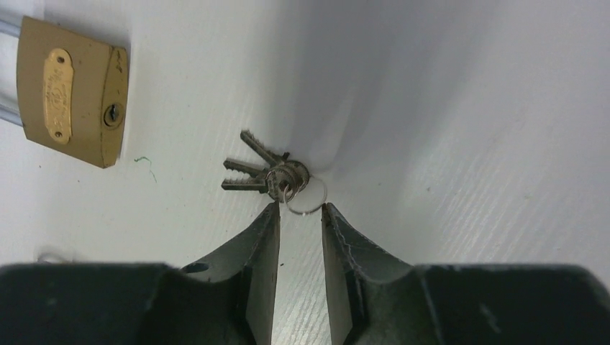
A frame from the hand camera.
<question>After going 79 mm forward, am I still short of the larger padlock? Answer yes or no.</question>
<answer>no</answer>
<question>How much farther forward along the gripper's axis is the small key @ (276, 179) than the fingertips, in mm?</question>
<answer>21</answer>
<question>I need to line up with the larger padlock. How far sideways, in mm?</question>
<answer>113 left</answer>
